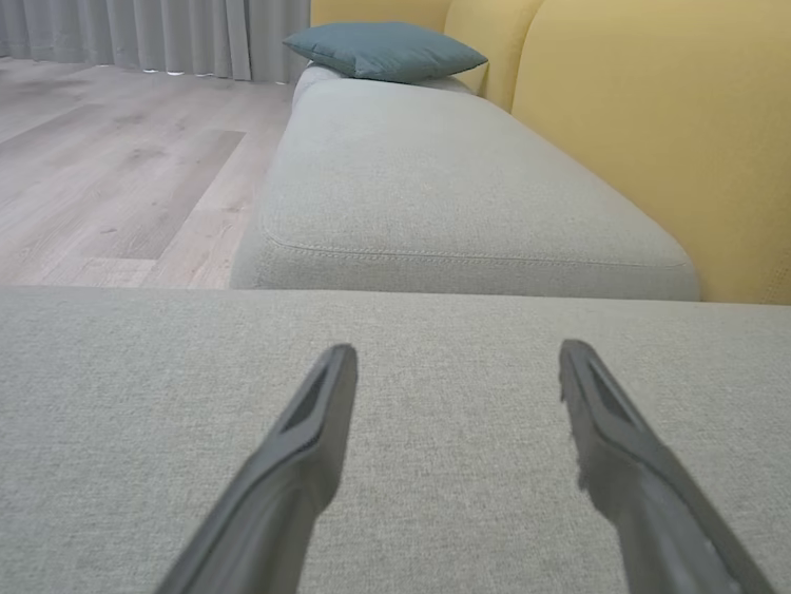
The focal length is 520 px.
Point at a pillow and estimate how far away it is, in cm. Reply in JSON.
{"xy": [396, 52], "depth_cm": 148.9}
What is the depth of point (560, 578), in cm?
19.2
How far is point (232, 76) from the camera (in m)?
3.214
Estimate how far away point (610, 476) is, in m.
0.079
